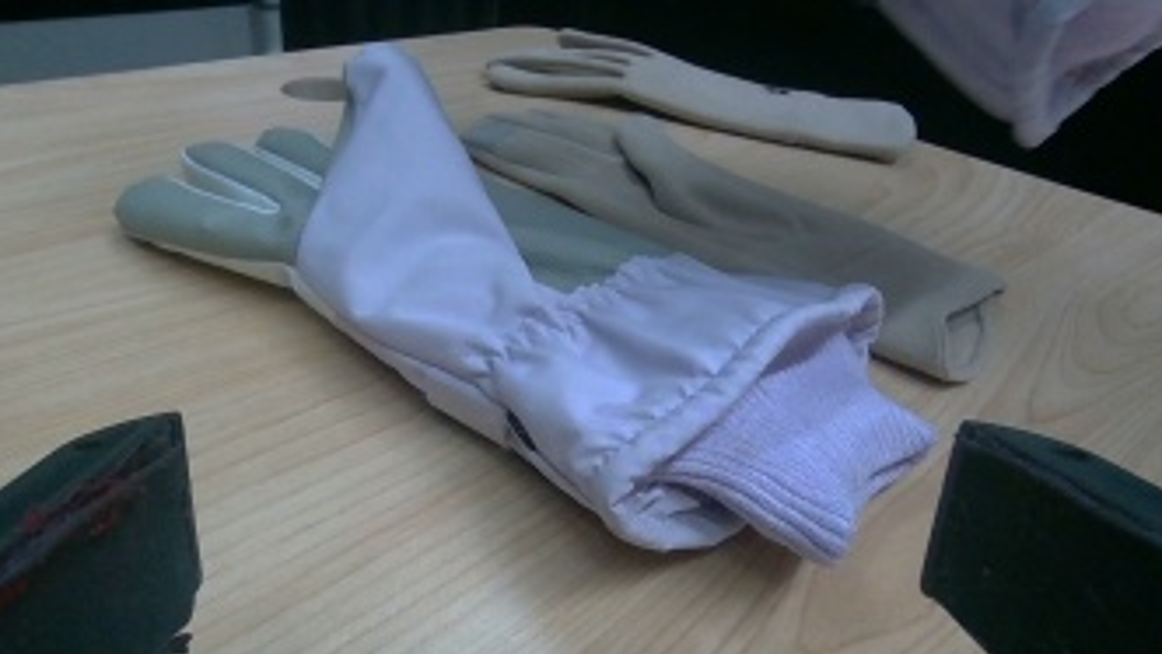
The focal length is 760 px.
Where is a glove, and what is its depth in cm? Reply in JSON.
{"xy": [600, 68], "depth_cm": 44.9}
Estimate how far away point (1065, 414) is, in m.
0.229
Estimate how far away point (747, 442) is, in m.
0.156
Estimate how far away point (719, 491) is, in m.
0.154
